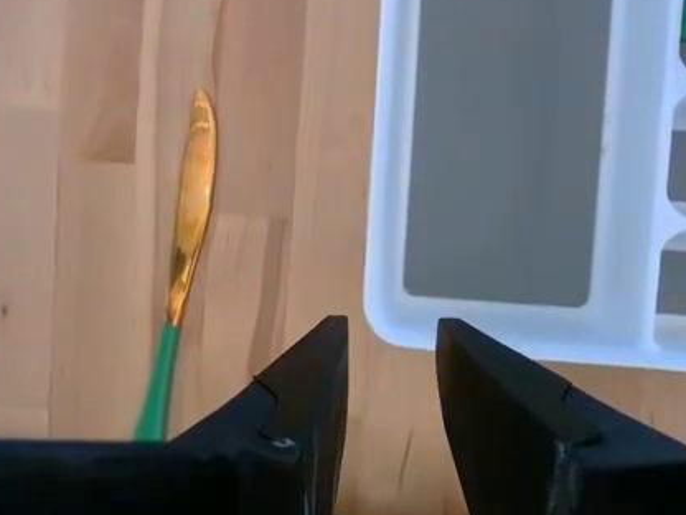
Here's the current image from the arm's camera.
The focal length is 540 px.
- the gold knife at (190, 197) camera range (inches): 11.7
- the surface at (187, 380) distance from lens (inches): 12.0
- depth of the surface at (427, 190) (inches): 11.0
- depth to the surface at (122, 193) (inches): 11.9
